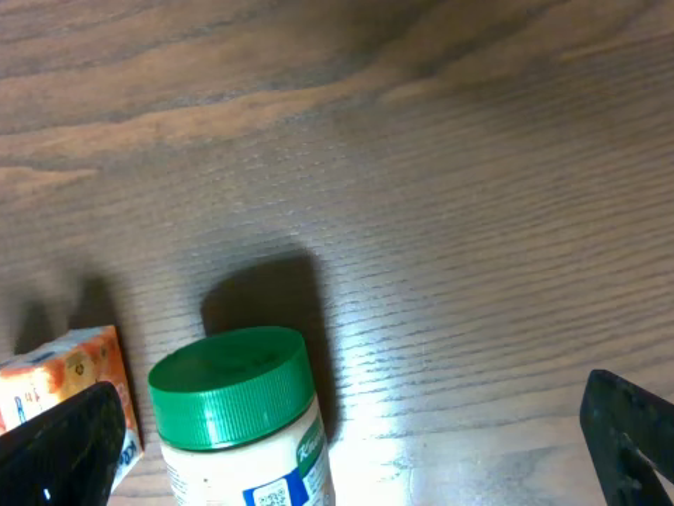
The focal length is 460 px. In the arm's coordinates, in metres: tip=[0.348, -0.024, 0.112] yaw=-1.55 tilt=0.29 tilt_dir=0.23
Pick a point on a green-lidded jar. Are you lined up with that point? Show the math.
Green-lidded jar: pixel (232, 391)
Spot straight below the gripper: (360, 288)
Gap right in the picture ≈ -0.042 m
Gap up in the picture ≈ -0.023 m
Picture right, in the arm's axes = (cos(yaw), sin(yaw)) = (cos(-1.55), sin(-1.55)) = (0.021, -1.000)
Picture up, in the arm's axes = (-sin(yaw), cos(yaw)) = (1.000, 0.021)
Move = gap right × picture right + gap up × picture up = -0.042 × (0.021, -1.000) + (-0.023) × (1.000, 0.021) = (-0.024, 0.042) m
Target = tip + move = (0.348, -0.024) + (-0.024, 0.042) = (0.324, 0.018) m
Distance to move = √((-0.024)² + 0.042²) = 0.048 m
Lined up (within 0.02 m)? 0.048 ≥ 0.02, so no
